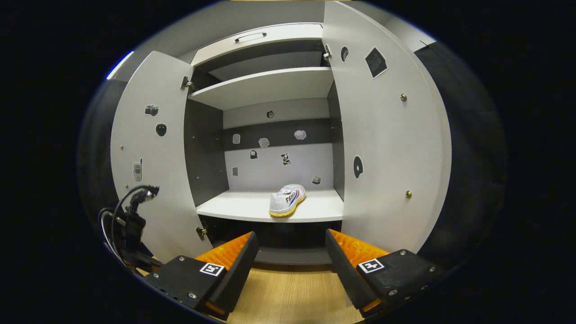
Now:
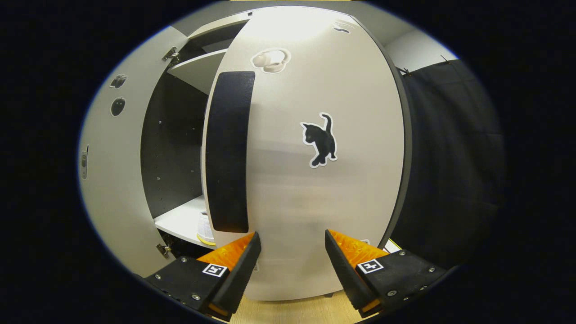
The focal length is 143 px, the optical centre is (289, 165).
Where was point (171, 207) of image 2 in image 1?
[207, 198]
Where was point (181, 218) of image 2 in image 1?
[216, 206]
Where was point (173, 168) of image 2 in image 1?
[206, 170]
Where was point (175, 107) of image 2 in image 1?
[200, 124]
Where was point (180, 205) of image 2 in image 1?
[214, 197]
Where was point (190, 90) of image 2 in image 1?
[208, 108]
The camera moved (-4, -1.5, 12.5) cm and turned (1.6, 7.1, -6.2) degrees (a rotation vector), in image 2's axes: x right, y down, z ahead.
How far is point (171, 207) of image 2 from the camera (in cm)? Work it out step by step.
In image 1: (207, 198)
Lens distortion: too large to triangulate
Depth by eye ≈ 29.2 cm
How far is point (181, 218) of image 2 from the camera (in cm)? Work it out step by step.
In image 1: (216, 206)
Lens distortion: too large to triangulate
Depth by eye ≈ 26.6 cm
